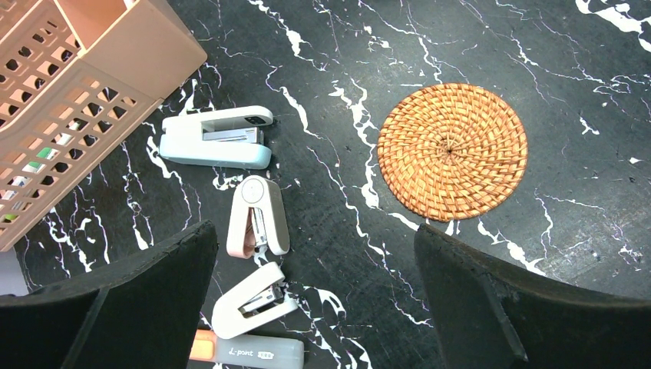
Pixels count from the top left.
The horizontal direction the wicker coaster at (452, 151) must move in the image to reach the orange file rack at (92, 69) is left.
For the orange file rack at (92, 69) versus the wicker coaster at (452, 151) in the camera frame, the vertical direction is up.
